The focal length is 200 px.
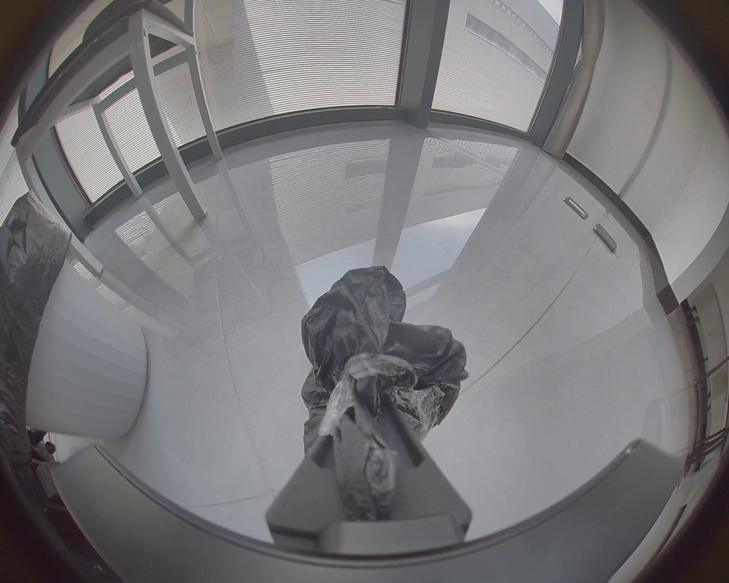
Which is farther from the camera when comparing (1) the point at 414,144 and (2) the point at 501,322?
(1) the point at 414,144

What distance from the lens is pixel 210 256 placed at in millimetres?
265

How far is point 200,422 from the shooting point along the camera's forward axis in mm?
146

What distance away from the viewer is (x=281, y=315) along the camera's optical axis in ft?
0.721

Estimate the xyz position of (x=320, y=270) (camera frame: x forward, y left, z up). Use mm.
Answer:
(257, 58, 28)

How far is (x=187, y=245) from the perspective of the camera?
27.8 centimetres

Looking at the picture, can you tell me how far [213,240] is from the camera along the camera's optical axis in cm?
28.4

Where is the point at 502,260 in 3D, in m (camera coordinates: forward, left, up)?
(0.287, -0.233, 0.053)

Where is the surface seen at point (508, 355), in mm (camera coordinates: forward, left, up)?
(202, -177, -78)

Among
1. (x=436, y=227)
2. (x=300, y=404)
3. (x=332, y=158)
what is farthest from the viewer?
(x=332, y=158)

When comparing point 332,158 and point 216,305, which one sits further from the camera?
point 332,158

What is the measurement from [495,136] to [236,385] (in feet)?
5.417

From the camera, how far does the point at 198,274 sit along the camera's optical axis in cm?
24.5

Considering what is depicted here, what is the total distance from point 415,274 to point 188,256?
0.372m

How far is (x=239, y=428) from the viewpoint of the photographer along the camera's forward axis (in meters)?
0.151

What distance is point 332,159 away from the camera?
0.452 meters

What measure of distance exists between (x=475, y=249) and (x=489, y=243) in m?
0.042

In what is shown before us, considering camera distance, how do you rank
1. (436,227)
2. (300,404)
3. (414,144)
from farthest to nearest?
(414,144), (436,227), (300,404)

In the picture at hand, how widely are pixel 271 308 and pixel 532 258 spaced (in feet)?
1.452

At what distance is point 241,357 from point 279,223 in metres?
0.222

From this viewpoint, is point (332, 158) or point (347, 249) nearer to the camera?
point (347, 249)

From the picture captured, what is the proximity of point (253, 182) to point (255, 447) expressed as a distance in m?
0.496

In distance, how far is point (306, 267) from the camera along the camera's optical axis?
0.851 feet
